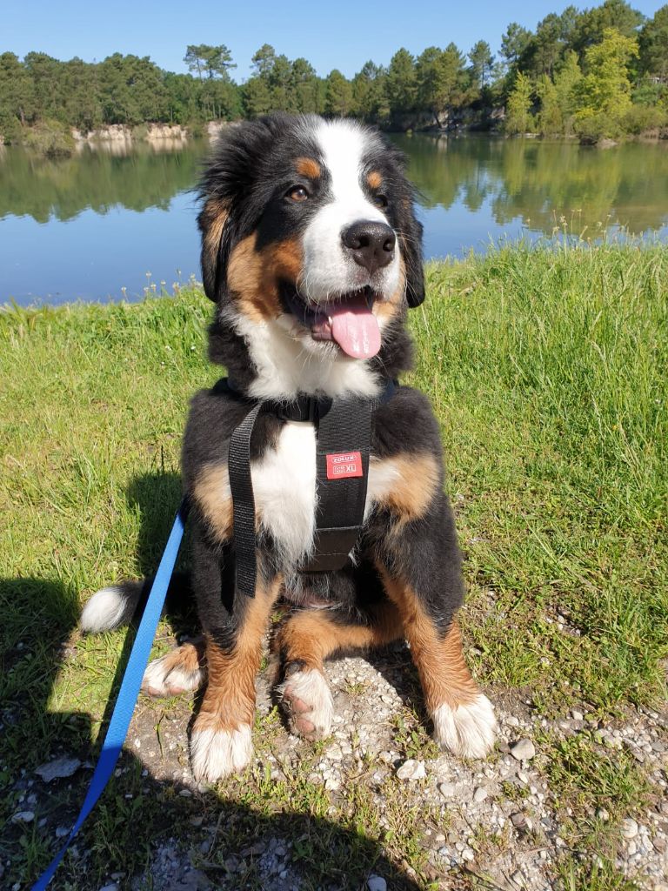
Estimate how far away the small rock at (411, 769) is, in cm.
55.9
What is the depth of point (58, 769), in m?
0.573
